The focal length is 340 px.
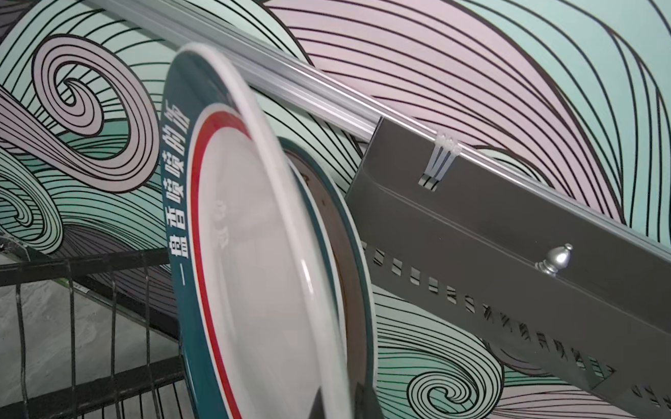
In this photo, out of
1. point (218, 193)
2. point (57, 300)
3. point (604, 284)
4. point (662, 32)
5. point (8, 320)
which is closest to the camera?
point (218, 193)

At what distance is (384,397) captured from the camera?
50.1 cm

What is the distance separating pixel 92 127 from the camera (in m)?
0.415

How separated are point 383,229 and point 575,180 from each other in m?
0.221

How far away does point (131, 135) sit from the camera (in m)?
0.408

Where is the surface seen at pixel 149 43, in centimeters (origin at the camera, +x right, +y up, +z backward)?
(-18.9, 15.9, -35.2)

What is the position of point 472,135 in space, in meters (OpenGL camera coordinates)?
(0.126, 0.064, -0.314)

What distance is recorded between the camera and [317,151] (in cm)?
36.2

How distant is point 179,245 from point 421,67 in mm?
236

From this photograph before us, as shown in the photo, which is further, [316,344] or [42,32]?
[42,32]

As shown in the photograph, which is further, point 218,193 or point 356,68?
point 356,68

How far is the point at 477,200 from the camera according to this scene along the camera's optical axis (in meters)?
0.303

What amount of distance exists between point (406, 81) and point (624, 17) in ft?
0.533

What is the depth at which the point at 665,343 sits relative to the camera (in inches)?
7.42

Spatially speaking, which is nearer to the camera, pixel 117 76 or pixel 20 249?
pixel 117 76

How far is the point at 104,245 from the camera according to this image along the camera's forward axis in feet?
1.649

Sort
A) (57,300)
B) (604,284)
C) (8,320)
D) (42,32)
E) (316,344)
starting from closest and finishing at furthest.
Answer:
(316,344), (604,284), (42,32), (8,320), (57,300)

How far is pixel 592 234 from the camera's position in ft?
0.945

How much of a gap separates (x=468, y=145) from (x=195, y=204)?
0.798 ft

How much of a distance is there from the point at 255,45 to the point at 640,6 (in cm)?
29.7

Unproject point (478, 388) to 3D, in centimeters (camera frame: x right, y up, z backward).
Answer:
(18.9, -22.1, -45.4)

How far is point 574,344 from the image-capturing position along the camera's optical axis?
205 millimetres

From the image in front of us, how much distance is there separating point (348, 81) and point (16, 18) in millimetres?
365
